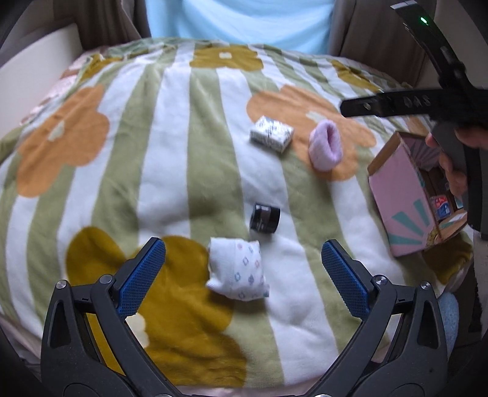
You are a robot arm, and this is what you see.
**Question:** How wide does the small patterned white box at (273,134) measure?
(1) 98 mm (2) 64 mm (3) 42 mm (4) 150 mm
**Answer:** 2

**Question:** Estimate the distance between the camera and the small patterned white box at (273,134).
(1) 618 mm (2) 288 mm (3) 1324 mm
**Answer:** 2

